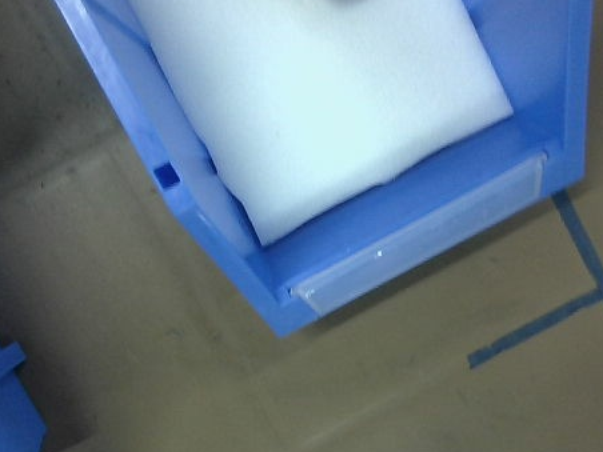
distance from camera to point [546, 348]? Looks like 418 millimeters.
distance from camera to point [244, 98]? Looks like 370 millimeters.
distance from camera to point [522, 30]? Looks like 316 millimeters.
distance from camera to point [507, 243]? Looks like 410 millimeters.
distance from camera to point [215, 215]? Looks like 295 millimeters.
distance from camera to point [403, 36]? Looks like 366 millimeters.
